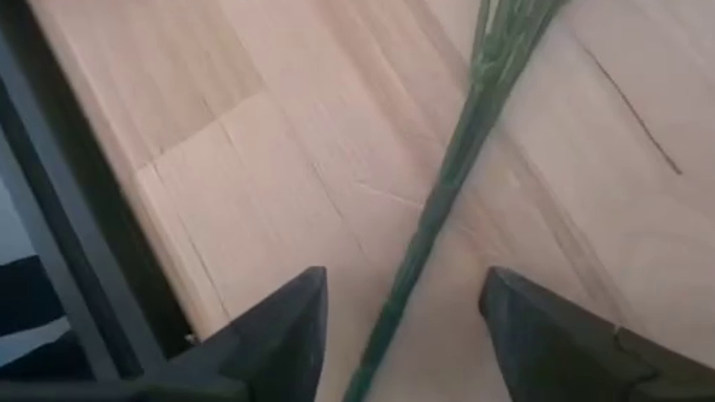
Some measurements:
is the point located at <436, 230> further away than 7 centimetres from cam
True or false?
True

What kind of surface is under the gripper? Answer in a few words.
A light wooden surface

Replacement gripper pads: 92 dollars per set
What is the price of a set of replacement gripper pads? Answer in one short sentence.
A set of replacement gripper pads costs 92 dollars.

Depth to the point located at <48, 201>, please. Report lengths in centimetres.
12.3 centimetres

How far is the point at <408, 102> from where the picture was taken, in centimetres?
11.3 centimetres

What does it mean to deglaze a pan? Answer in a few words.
Loosening browned bits with liquid

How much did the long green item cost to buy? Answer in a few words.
Can't tell from the photo

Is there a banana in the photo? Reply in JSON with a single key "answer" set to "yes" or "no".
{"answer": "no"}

